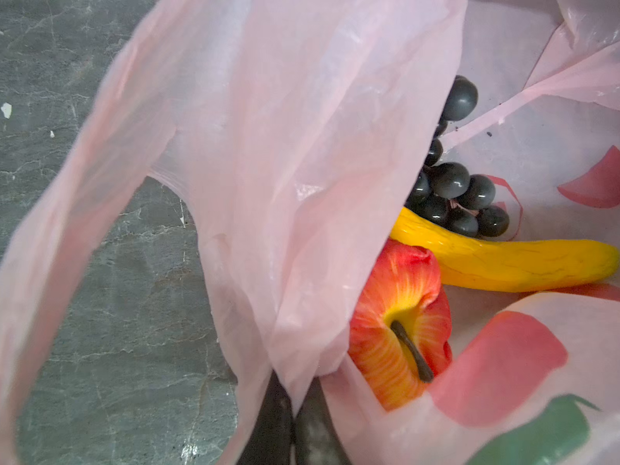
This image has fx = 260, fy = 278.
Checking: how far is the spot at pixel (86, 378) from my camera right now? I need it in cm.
Its depth is about 13.5 cm.
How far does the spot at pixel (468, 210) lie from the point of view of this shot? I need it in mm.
Looks like 163 mm.
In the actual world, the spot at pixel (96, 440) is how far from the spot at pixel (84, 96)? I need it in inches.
I'd say 7.5 in.
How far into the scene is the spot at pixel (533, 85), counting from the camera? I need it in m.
It's about 0.200 m away.
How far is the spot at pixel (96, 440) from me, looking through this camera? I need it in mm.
The spot at pixel (96, 440) sits about 131 mm away.
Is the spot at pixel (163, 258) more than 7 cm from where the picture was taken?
yes
